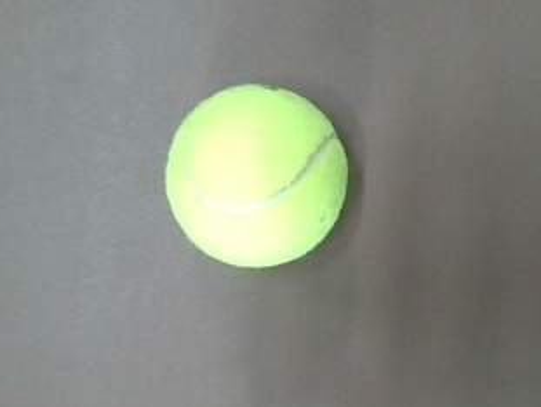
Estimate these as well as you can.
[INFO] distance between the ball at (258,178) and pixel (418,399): 13 cm
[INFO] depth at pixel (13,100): 28 cm
